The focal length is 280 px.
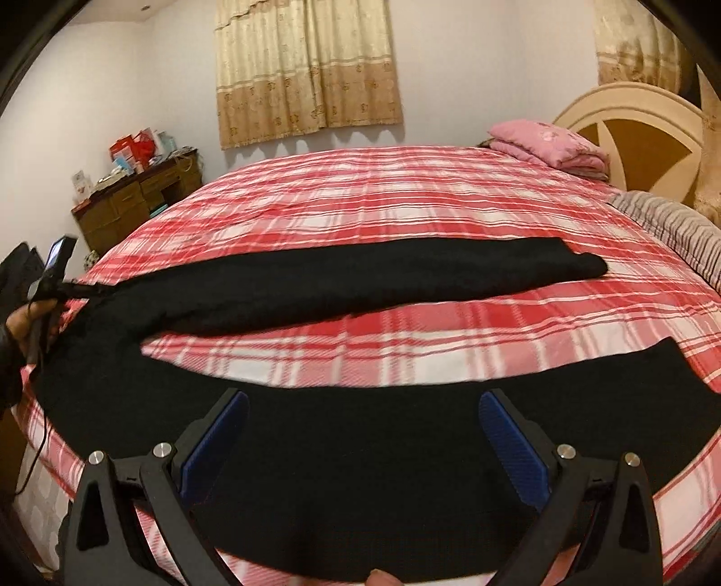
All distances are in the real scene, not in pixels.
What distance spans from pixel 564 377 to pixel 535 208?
1.517 ft

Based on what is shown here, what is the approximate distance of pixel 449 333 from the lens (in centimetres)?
22.7

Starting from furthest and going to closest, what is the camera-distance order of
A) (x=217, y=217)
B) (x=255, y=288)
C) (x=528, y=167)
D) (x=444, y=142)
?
(x=444, y=142) > (x=528, y=167) > (x=217, y=217) > (x=255, y=288)

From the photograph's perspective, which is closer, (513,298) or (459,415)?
(459,415)

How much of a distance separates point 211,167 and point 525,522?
9.552 ft

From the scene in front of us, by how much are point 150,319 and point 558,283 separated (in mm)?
497

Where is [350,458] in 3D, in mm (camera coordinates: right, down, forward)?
(-8, 92, 155)

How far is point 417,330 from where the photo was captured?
0.770ft

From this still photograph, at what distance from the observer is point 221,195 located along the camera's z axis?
74.4 centimetres

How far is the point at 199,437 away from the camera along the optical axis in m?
0.074

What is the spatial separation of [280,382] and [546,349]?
21.7 centimetres

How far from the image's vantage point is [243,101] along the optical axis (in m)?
1.664

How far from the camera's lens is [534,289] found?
269mm

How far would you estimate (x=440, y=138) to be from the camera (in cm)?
186.8

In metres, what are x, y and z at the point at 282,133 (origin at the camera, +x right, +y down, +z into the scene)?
(-0.656, -1.454, 1.866)

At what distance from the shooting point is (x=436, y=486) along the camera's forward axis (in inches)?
5.23

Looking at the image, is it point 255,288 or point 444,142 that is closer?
point 255,288

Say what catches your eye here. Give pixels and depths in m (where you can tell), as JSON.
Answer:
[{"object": "cream headboard", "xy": [631, 131]}, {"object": "striped cover", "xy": [676, 226]}, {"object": "bed", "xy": [406, 189], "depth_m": 0.565}]
